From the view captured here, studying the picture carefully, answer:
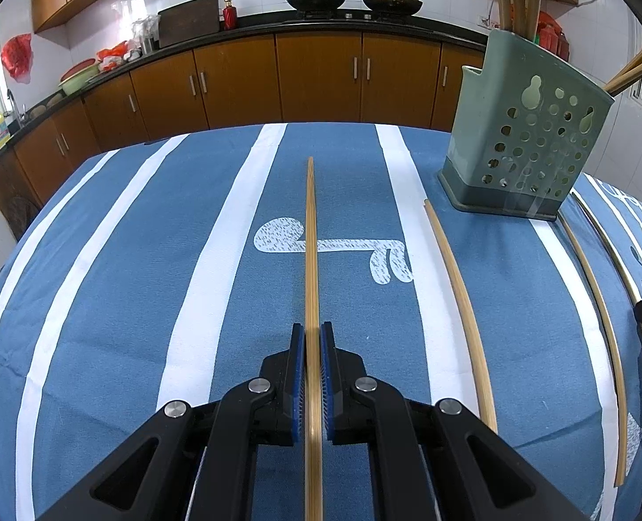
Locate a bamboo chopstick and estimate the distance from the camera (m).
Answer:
[311, 242], 0.165 m

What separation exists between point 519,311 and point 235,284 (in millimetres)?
173

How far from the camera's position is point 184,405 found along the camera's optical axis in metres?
0.063

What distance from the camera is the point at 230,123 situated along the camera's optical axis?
1183 millimetres

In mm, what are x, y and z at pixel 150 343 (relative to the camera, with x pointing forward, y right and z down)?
(123, -93, 46)

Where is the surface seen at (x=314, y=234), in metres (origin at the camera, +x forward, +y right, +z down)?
(0.170, -0.004, -0.017)

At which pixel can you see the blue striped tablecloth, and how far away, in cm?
(137,264), 15.9 cm

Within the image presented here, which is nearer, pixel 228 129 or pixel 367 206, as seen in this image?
pixel 367 206

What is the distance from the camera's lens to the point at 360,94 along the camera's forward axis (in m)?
1.104

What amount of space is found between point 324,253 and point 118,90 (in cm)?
155.9

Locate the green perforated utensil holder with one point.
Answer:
(530, 123)

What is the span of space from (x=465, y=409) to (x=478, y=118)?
17.4 cm

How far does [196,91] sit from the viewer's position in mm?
1025

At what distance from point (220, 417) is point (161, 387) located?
75 millimetres

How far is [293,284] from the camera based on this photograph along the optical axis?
15.0 cm

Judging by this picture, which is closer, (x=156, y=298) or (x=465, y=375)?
(x=465, y=375)

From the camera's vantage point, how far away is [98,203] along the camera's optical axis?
21.4cm

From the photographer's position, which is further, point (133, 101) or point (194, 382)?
point (133, 101)

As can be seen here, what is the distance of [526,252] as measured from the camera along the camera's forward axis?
166mm

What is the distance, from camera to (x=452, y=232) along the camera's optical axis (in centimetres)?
17.7
